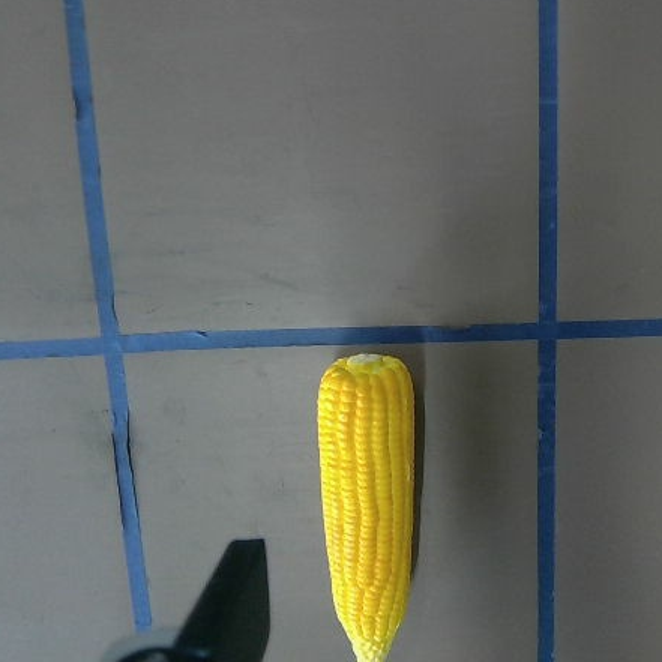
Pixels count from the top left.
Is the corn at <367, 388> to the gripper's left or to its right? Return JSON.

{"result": "left"}

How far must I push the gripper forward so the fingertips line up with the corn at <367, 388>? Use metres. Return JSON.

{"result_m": 0.181}

